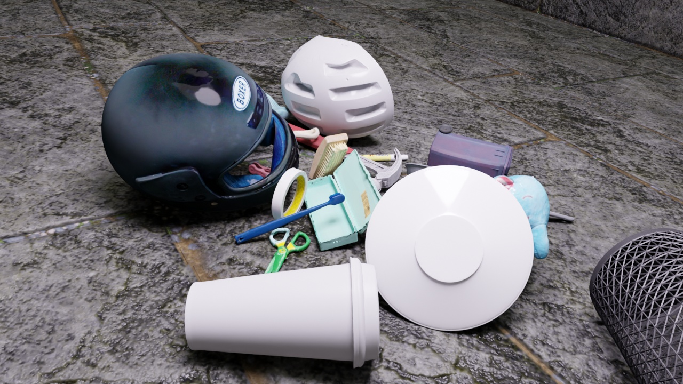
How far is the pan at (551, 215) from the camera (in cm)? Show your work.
Edges: (405, 166), (574, 220)
Real size across the line of sight ≈ 32.8 cm
Size in the image = √((574 - 405)² + (220 - 166)²) = 177 px
Focal length ≈ 490 px
Depth = focal length · real size / size in the image = 490 · 32.8 / 177 = 90.8 cm
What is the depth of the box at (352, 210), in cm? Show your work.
Edges: (320, 177), (355, 242)
Real size across the line of sight ≈ 13.0 cm
Size in the image = √((355 - 320)² + (242 - 177)²) = 74 px
Depth = focal length · real size / size in the image = 490 · 13.0 / 74 = 86.1 cm
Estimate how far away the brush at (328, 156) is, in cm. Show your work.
Edges: (342, 133), (316, 178)
Real size across the line of sight ≈ 10.0 cm
Size in the image = √((342 - 316)² + (178 - 133)²) = 52 px
Depth = focal length · real size / size in the image = 490 · 10.0 / 52 = 94.2 cm
